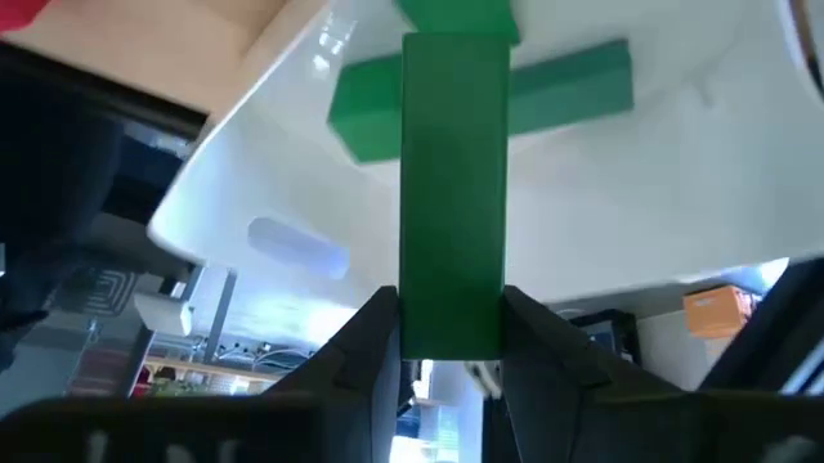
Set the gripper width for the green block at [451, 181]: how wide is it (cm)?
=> My estimate is 2.3 cm.
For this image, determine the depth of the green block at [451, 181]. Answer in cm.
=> 9.3 cm, roughly.
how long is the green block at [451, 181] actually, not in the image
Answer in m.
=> Around 0.072 m long.
